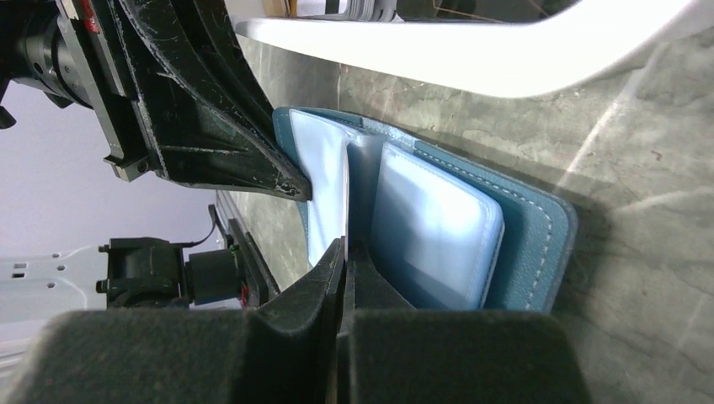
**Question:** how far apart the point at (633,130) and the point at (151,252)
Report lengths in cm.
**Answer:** 43.8 cm

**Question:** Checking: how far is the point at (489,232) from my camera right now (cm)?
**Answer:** 9.0 cm

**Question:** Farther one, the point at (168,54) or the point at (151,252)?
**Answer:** the point at (151,252)

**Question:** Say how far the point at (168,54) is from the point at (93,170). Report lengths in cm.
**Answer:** 56.9 cm

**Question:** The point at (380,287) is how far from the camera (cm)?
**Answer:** 9.2 cm

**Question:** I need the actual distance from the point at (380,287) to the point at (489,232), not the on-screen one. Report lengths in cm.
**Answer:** 3.0 cm

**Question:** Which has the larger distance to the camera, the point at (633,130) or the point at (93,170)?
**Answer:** the point at (93,170)

